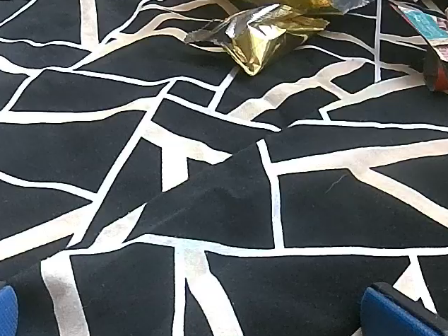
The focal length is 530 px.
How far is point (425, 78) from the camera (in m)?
0.263
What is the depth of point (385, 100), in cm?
24.1
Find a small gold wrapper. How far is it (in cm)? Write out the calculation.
Position in the image: (258, 35)
Edge pixels: (246, 10), (269, 62)
Apparent size = √((269 - 246)² + (62 - 10)²) = 57 px
Physical size ≈ 2.9 cm
Depth = focal length · physical size / apparent size = 530 · 2.9 / 57 = 27.0 cm
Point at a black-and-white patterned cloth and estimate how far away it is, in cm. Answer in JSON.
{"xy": [54, 156], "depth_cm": 20.5}
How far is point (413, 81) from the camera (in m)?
0.260
